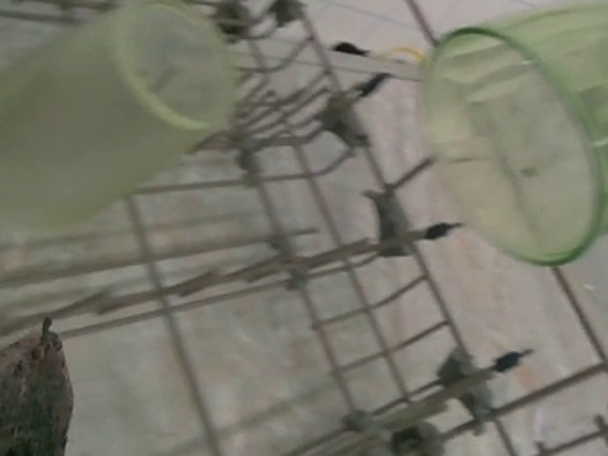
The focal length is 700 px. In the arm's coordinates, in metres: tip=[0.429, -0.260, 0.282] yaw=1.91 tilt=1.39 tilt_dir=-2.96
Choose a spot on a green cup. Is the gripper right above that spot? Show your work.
Green cup: at (562, 113)
Going straight down, the gripper lands: below the image
Offset right in the image ≈ 0.068 m
Offset up in the image ≈ 0.110 m
Image right, in the arm's axes = (cos(yaw), sin(yaw)) = (cos(1.91), sin(1.91)) = (-0.333, 0.943)
Image up, in the arm's axes = (-sin(yaw), cos(yaw)) = (-0.943, -0.333)
Move = offset right · image right + offset up · image up = 0.068 · (-0.333, 0.943) + 0.110 · (-0.943, -0.333) = (-0.126, 0.027) m
Target = tip + move = (0.429, -0.260) + (-0.126, 0.027) = (0.303, -0.233) m
Distance to move = √((-0.126)² + 0.027²) = 0.129 m
Lined up (within 0.02 m)? 0.129 ≥ 0.02, so no
